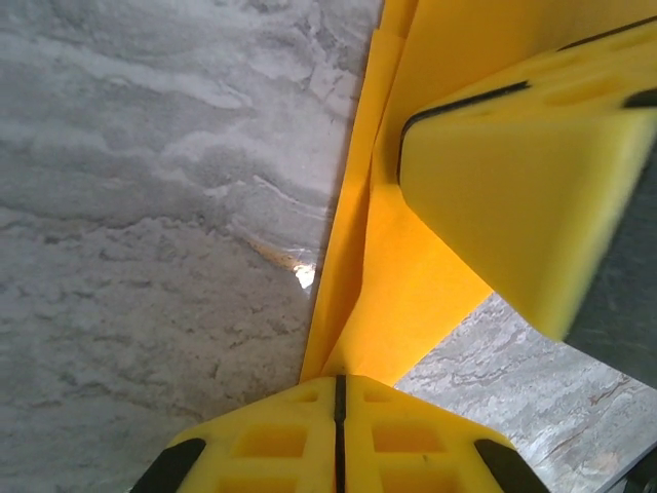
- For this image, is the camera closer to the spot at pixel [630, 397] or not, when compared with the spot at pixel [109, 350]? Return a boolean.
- False
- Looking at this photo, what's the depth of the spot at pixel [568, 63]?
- 3 inches
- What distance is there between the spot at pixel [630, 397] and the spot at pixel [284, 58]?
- 10 inches
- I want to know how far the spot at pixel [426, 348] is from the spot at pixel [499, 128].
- 3 inches
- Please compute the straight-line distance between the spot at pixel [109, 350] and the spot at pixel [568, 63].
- 4 inches
